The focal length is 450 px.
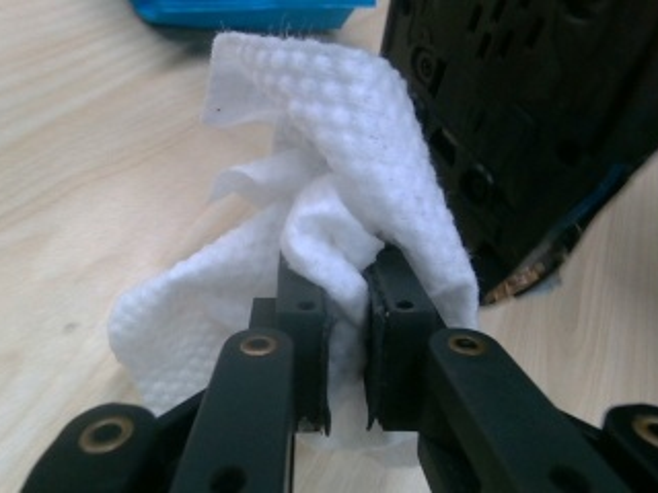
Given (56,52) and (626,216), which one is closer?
(56,52)

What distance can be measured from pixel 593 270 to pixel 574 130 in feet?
0.658

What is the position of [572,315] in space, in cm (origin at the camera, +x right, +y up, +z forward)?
(11.9, -3.4, 22.8)

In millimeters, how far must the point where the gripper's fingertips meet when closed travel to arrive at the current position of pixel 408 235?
30

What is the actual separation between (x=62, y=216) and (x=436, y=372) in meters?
0.123

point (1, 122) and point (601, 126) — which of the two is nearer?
point (601, 126)

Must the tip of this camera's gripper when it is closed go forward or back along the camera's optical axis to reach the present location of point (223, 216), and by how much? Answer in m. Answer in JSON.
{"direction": "forward", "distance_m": 0.047}

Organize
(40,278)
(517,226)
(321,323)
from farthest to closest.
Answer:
(40,278) → (517,226) → (321,323)

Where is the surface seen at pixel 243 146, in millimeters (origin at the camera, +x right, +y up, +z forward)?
(-36, 41, 182)

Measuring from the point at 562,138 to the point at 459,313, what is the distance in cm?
3.9

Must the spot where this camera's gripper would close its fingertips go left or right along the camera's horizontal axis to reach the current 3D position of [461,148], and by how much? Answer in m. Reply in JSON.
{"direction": "right", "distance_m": 0.027}

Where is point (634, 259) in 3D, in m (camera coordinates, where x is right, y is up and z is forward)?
(0.183, -0.008, 0.283)

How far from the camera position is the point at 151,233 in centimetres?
14.5

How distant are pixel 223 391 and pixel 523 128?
0.079 meters

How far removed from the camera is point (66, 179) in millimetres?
140

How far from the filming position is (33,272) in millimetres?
122

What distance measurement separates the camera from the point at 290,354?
67mm

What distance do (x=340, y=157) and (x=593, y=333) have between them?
200 millimetres

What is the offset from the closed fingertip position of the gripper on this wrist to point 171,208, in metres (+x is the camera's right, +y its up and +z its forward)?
(-0.056, 0.021, 0.039)

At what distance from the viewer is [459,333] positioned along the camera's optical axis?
0.074 meters

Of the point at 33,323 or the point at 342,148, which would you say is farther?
the point at 33,323

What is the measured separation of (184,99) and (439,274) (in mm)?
138

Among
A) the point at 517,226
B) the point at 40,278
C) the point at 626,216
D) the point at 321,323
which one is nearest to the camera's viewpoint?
the point at 321,323

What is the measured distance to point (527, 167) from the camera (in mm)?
97

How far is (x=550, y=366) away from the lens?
0.661 feet

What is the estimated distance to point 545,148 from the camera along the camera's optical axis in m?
0.092

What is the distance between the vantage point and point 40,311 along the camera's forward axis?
118mm
